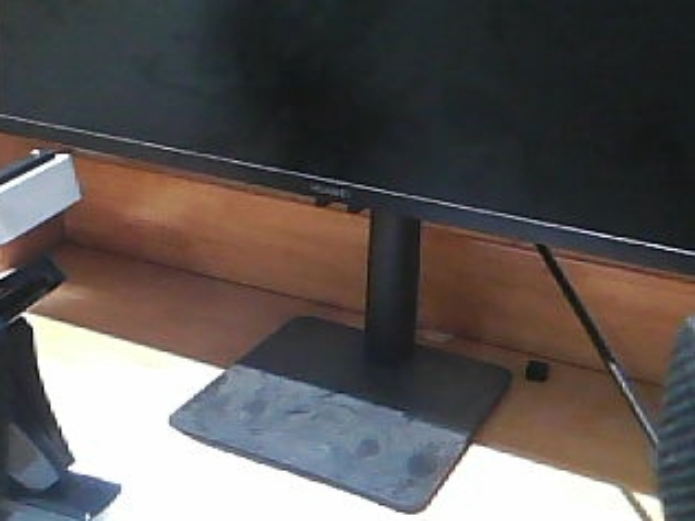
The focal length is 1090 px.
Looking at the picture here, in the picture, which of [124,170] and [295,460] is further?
[124,170]

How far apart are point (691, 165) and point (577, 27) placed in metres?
0.09

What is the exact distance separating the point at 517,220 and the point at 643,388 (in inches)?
9.12

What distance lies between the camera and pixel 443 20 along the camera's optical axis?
595 mm

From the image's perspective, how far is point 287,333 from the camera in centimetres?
82.3

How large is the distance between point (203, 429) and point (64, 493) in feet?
0.53

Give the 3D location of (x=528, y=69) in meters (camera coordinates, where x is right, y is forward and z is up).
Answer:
(0.098, 0.581, 0.103)

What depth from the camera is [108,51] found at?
702 millimetres

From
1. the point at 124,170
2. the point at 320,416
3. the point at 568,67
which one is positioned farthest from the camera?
the point at 124,170

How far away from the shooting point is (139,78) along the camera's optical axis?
0.70 meters

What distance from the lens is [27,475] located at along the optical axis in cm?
53.1

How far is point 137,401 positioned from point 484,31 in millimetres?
340

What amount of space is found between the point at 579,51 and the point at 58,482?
0.34 meters

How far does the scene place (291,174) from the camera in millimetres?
668

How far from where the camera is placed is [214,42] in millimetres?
666

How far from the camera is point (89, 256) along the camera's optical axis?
0.96 meters

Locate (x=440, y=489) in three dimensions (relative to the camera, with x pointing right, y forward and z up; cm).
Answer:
(5.4, 66.0, -13.2)

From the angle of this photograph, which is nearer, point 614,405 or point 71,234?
point 614,405

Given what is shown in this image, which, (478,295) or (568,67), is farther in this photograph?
(478,295)

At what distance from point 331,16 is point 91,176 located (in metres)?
0.40

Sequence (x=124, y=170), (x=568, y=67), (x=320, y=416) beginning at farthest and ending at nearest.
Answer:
(x=124, y=170)
(x=320, y=416)
(x=568, y=67)

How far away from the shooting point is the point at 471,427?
711mm

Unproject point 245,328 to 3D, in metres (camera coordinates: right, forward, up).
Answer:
(-0.078, 0.842, -0.052)
